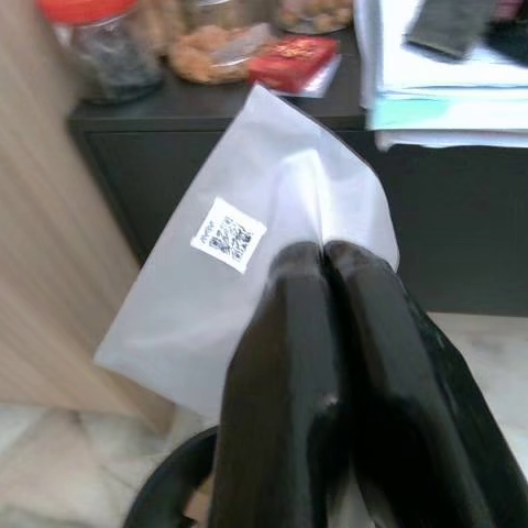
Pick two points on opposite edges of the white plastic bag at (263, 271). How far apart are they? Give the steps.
Real span ≈ 8.3 cm
Opposite edges: (178, 404), (344, 146)
Apparent span = √((344 - 178)² + (404 - 146)²) = 307 px
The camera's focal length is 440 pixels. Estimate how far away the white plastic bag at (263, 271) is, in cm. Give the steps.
Depth = focal length × real span / apparent span = 440 × 8.3 / 307 = 11.9 cm
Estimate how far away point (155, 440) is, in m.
0.826
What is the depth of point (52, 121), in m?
0.498
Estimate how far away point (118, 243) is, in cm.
63.1
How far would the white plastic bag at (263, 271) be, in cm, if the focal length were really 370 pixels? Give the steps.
Depth = focal length × real span / apparent span = 370 × 8.3 / 307 = 10.0 cm
